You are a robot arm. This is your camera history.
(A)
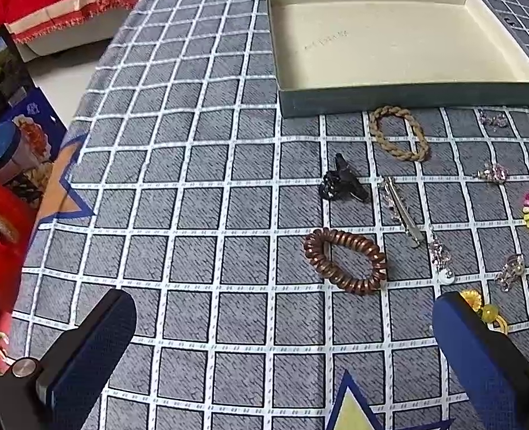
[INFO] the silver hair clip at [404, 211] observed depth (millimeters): 254
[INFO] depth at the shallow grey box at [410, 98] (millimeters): 289
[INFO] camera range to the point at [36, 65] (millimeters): 1283
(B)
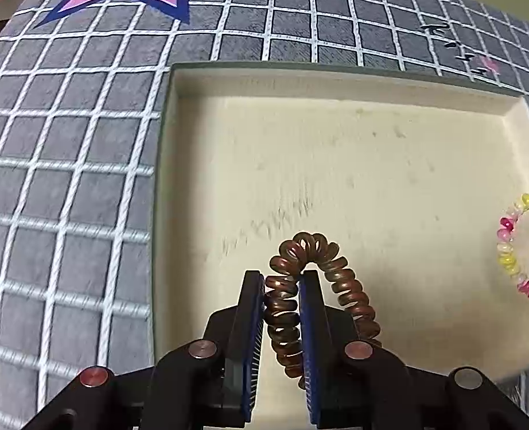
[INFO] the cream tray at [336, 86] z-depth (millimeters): 231
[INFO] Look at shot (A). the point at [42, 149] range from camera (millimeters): 564
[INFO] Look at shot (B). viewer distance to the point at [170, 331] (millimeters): 176
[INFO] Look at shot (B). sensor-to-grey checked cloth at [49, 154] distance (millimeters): 212
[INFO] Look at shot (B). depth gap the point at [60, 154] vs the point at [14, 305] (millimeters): 37
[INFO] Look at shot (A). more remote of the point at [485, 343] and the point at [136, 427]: point at [136, 427]
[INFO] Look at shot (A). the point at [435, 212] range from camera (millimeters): 255
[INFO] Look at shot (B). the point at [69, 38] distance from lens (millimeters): 251
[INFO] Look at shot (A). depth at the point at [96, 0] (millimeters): 910
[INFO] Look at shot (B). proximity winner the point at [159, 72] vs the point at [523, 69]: point at [159, 72]
